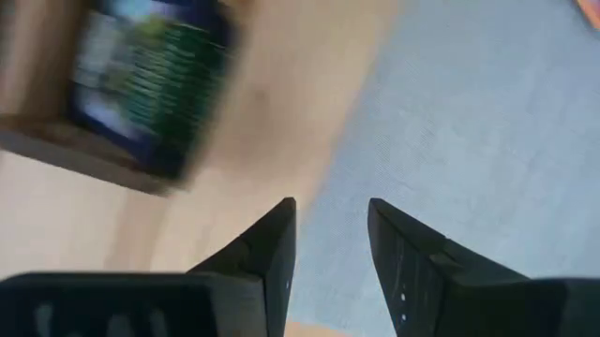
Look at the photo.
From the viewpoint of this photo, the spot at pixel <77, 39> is 0.13 m away.
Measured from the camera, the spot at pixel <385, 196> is 0.20 m away.
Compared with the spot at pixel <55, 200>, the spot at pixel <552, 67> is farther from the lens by 0.04 m.
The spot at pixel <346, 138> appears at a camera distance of 0.19 m.
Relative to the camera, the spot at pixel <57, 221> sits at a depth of 0.17 m.
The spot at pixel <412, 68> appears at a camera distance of 0.19 m.
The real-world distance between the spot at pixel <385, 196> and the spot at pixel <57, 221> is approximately 0.20 m.
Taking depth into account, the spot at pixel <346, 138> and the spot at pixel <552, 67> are 0.15 m apart.
